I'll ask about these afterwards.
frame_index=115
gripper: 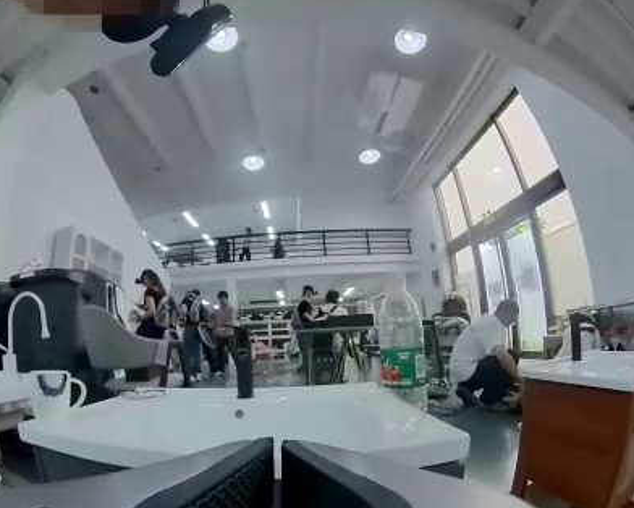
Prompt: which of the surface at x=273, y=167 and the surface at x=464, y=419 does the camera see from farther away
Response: I'd go with the surface at x=273, y=167.

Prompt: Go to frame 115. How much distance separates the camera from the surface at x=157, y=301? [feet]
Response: Roughly 8.0 feet from the viewpoint.

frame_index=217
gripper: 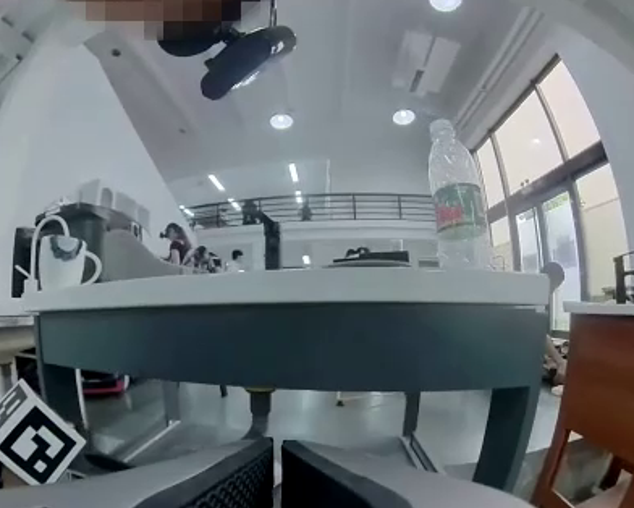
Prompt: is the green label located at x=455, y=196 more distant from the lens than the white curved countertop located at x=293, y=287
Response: yes

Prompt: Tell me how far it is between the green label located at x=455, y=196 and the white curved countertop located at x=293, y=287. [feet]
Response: approx 0.7 feet

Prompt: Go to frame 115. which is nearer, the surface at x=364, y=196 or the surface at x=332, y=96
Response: The surface at x=332, y=96 is nearer the lens.

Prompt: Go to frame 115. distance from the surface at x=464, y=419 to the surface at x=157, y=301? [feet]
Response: 10.4 feet or so.

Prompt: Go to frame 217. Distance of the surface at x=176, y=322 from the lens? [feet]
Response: Somewhere near 0.7 feet.

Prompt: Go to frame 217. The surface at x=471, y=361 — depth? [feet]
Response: Roughly 0.6 feet.

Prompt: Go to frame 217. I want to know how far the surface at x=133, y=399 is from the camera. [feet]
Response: 2.7 feet.

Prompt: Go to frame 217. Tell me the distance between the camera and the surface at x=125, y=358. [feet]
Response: Approximately 0.6 feet.

